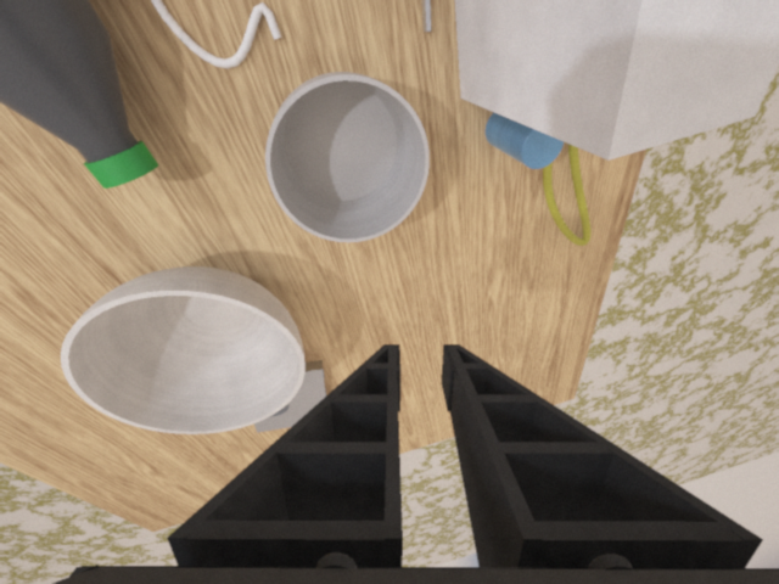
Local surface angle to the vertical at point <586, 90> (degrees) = 0
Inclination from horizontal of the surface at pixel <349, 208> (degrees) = 78
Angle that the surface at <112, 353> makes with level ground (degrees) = 67
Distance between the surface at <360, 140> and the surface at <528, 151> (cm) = 11
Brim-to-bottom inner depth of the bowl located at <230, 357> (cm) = 7
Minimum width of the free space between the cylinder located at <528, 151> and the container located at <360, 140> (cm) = 6
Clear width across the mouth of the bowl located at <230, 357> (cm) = 13
